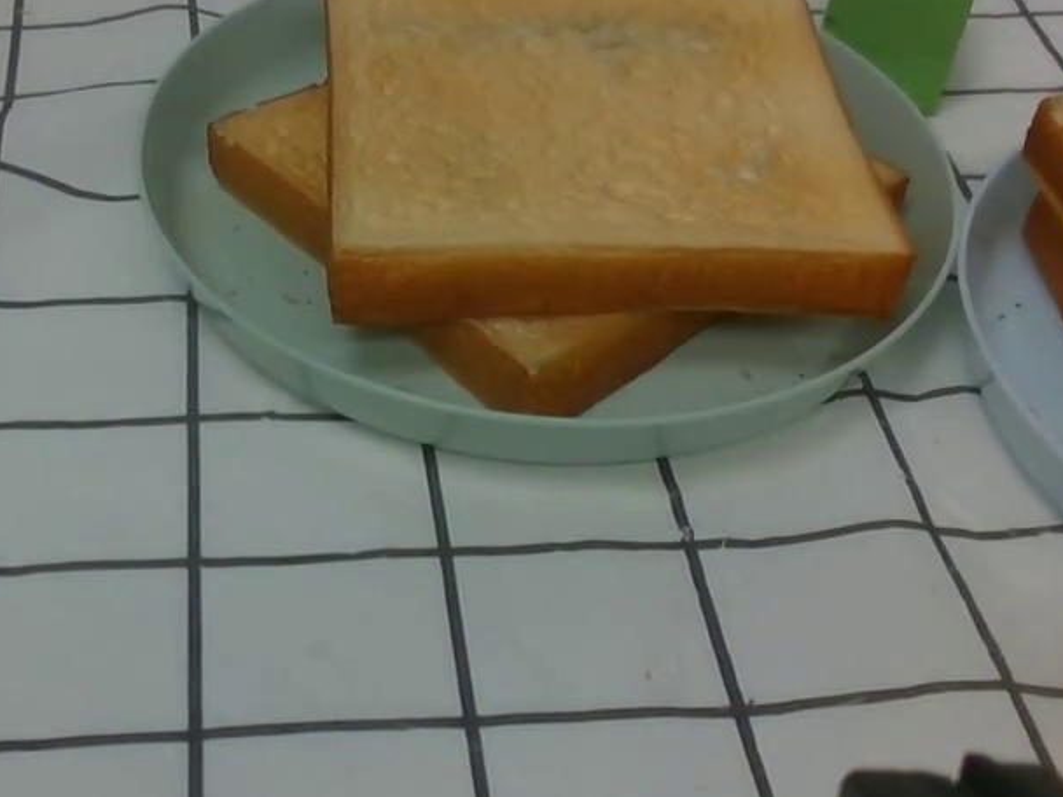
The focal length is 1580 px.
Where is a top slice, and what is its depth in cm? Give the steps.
Pixel: (598, 163)
Edges: (331, 149), (859, 143)
Apparent span = √((859 - 331)² + (149 - 143)²) = 528 px
Real span ≈ 11.2 cm
Depth = focal length · real span / apparent span = 1580 · 11.2 / 528 = 33.5 cm
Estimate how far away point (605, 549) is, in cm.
30.2
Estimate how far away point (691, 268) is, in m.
0.31
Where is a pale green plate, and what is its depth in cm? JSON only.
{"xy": [761, 369], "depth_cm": 33.6}
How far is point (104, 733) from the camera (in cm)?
26.9
